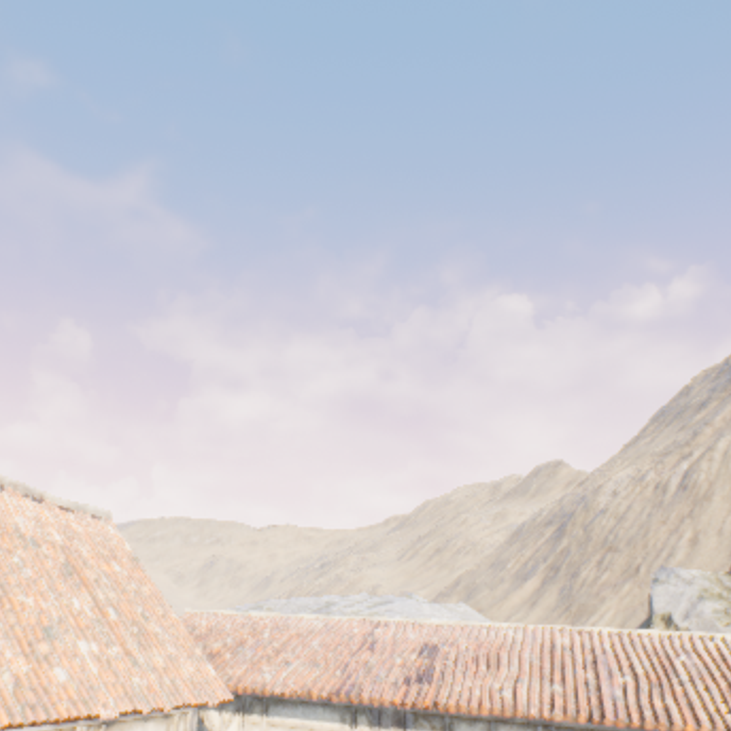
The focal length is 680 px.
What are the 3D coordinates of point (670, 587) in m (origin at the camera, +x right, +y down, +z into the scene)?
(9.97, 7.44, 24.15)

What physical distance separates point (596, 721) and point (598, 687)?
4.12 ft

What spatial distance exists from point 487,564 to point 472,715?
222 feet

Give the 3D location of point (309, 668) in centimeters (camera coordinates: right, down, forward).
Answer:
(-121, 602, 1352)

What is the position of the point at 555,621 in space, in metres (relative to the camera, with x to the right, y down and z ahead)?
(13.32, 18.54, 51.29)

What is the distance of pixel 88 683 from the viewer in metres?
8.12

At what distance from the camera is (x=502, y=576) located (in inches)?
2679

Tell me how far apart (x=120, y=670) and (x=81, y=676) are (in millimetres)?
802

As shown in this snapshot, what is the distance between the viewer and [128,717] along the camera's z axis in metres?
8.53

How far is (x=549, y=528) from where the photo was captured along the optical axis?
73258mm

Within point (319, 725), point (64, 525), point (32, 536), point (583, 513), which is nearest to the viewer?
point (32, 536)

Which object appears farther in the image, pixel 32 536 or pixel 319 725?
pixel 319 725

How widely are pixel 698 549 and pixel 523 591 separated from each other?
1622 centimetres

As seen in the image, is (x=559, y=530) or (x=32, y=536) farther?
(x=559, y=530)

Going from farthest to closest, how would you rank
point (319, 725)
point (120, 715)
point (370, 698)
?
point (319, 725), point (370, 698), point (120, 715)

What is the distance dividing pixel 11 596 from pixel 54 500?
3.46 meters

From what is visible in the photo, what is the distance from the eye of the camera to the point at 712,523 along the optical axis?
50.9 meters

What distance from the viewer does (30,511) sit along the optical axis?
10409 millimetres

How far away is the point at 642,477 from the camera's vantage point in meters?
65.0

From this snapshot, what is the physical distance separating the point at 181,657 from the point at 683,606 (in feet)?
57.9

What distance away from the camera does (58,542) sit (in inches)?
411

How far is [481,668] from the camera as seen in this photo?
13.2 metres

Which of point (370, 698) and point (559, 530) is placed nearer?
point (370, 698)
